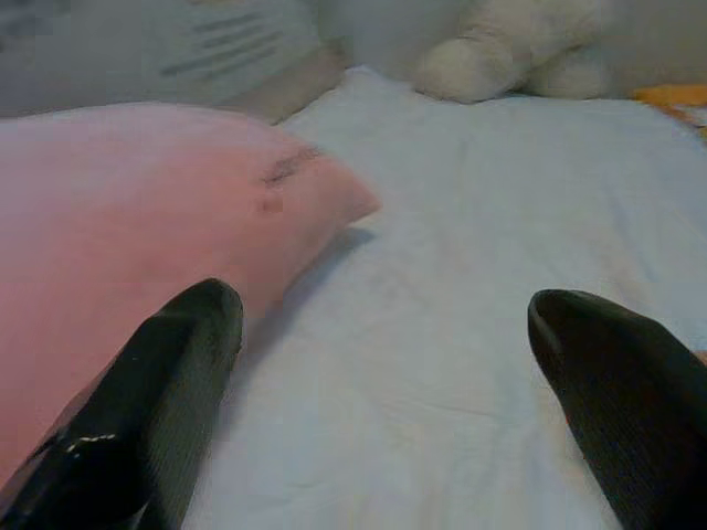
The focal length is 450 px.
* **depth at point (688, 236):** 19.7 inches
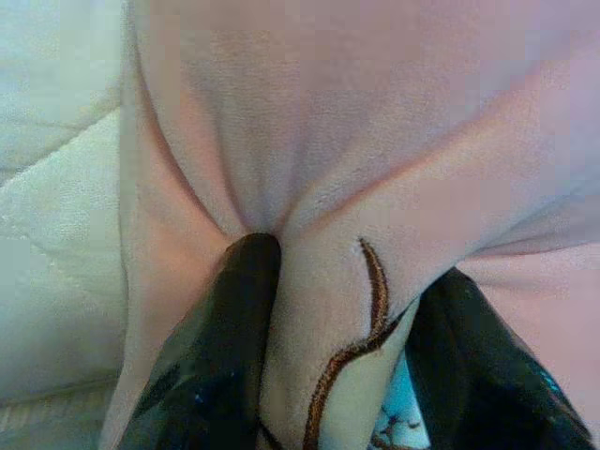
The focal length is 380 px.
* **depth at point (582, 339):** 4.2 inches
